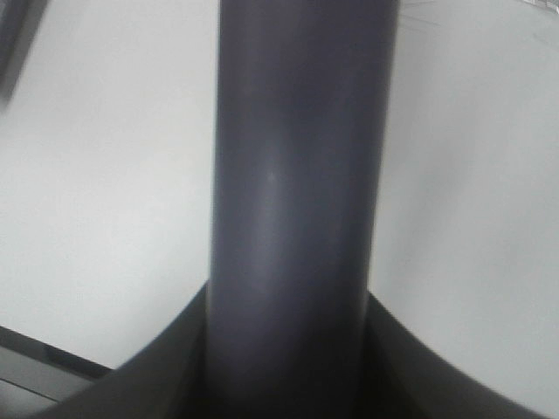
How far does the surface at (258, 298) lie from the point of view of this shot? Roughly is fine.
8 centimeters.
what is distance between the surface at (415, 158) and the surface at (157, 40)
Roughly is fine.
22 centimeters.
Work out whether the surface at (206, 87) or the surface at (238, 396) is the more distant one.
The surface at (206, 87).
